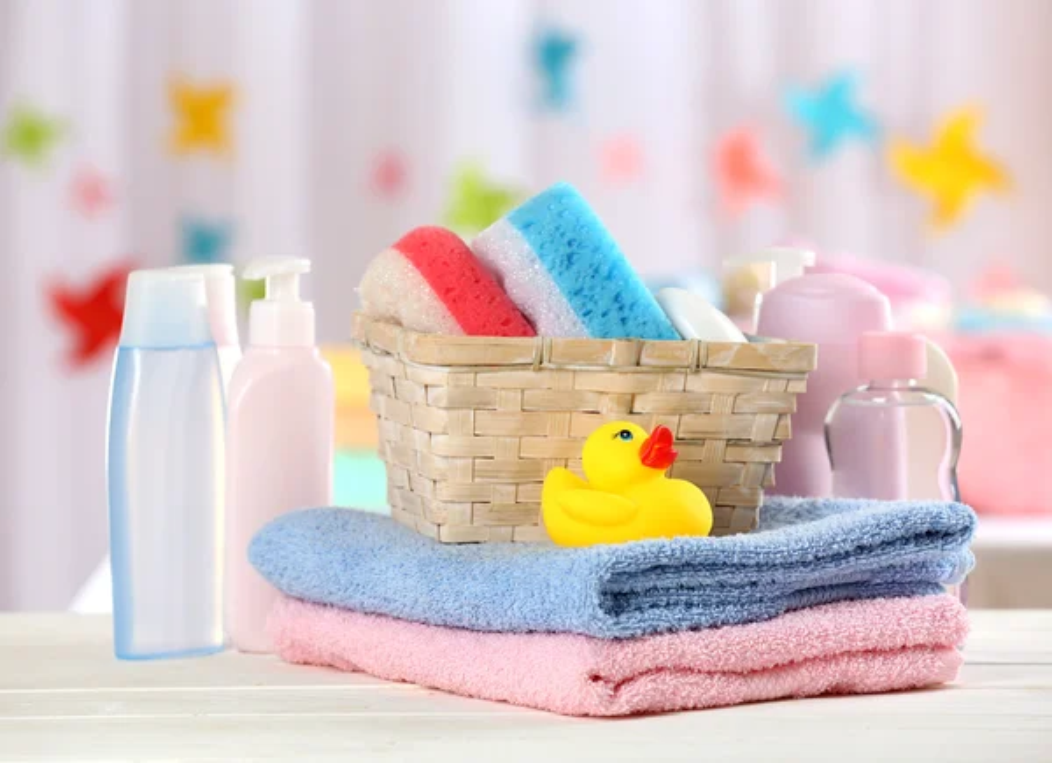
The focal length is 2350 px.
Based on the photo, the length of the folded pink towel seen at [644, 663] is estimated at 12 inches.
From the lens, the pink lotion bottle seen at [272, 441] is about 46 inches away.
Of the two objects, the folded blue towel seen at [618, 572] and the pink lotion bottle seen at [272, 441], the larger is the folded blue towel.
